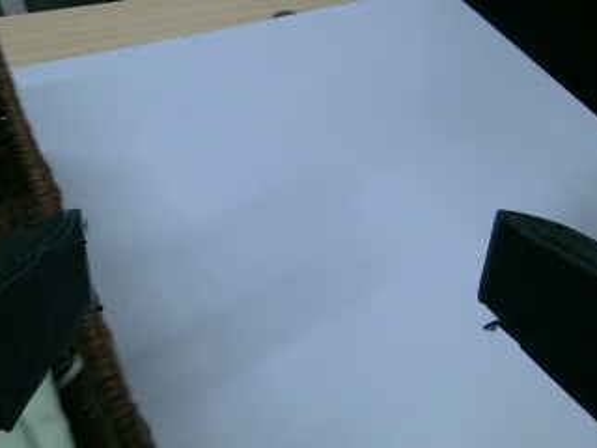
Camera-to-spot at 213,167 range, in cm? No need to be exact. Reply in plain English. Somewhere near 31 centimeters.
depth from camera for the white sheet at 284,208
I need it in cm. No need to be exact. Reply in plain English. Approximately 31 centimeters.
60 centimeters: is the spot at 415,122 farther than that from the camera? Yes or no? no
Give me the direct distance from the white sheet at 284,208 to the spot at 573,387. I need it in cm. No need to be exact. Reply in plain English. It's about 24 centimeters.
